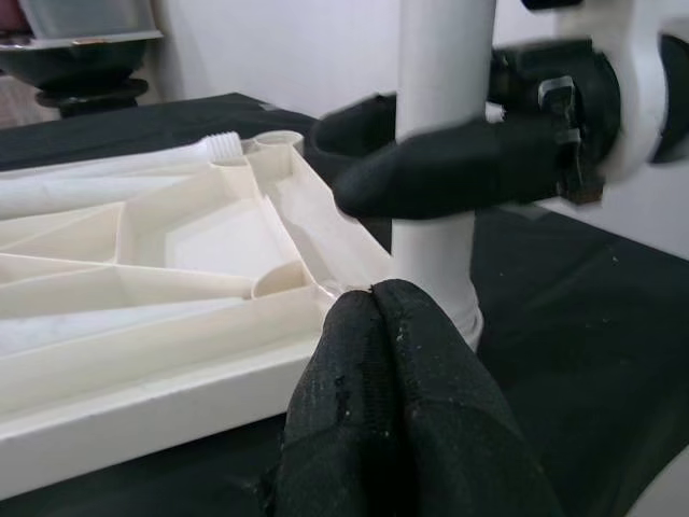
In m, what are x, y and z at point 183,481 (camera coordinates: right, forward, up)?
(-0.069, 0.187, -0.092)

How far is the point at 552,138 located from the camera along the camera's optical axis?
133 millimetres

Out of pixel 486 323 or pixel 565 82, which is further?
pixel 486 323

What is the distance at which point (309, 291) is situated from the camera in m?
0.197

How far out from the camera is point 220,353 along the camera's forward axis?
198 mm

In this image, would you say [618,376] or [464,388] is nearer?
[464,388]

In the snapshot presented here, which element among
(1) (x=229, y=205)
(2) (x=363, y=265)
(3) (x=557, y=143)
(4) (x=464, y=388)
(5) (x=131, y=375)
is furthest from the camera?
(1) (x=229, y=205)

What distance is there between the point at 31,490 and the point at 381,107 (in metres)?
0.214

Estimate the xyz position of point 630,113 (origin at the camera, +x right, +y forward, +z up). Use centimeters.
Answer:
(9.0, 14.3, 4.7)

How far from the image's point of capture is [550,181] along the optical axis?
137 mm

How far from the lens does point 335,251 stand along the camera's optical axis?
0.300 m

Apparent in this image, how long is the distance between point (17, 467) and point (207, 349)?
7.8 cm

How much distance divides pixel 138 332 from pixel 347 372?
0.151m

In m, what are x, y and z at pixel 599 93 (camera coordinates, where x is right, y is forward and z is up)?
(0.079, 0.141, 0.054)

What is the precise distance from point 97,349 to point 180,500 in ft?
0.228

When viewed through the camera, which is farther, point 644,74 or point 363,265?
point 363,265

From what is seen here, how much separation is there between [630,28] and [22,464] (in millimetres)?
261

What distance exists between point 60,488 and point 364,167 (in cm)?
17.9

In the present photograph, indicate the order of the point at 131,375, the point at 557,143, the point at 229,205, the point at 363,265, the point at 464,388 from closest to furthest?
the point at 464,388 < the point at 557,143 < the point at 131,375 < the point at 363,265 < the point at 229,205

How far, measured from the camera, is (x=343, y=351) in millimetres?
66

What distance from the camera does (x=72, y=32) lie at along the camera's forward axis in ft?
3.058

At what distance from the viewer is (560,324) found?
0.293 metres

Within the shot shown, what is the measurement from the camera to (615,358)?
0.267 metres
